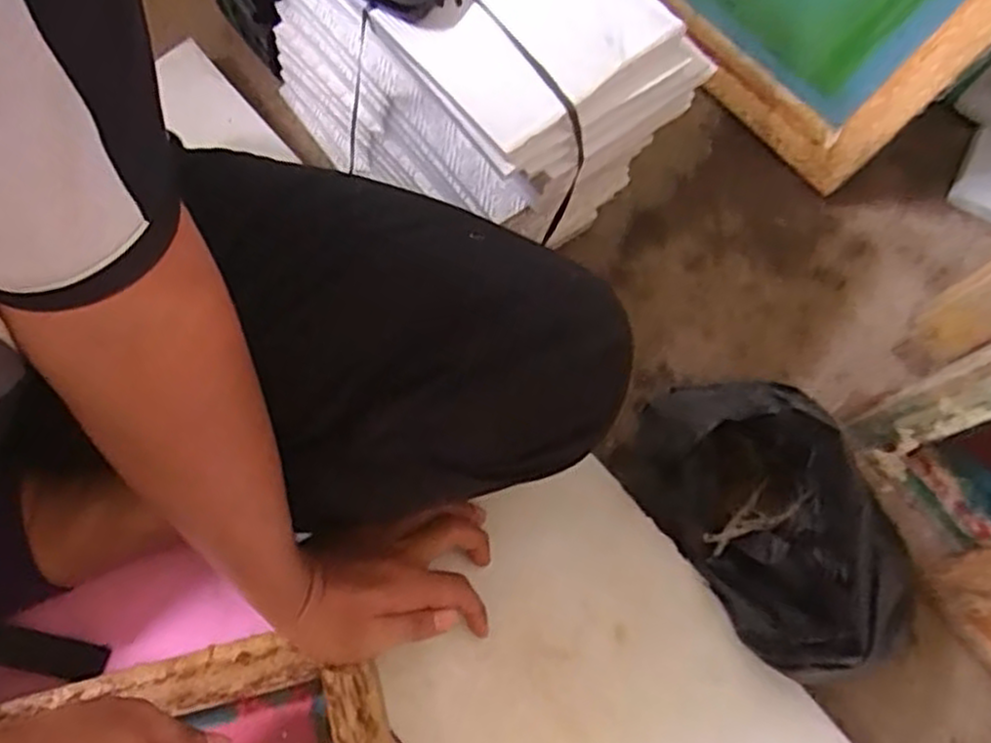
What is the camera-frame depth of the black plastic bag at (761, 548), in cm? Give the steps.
Edges: (674, 387), (883, 658)
Actual span across the line of sight ≈ 23.9 cm
Span in the image = √((883 − 674)² + (658 − 387)²) = 342 px
Focal length ≈ 740 px
Depth = focal length × actual span / span in the image = 740 × 23.9 / 342 = 51.7 cm
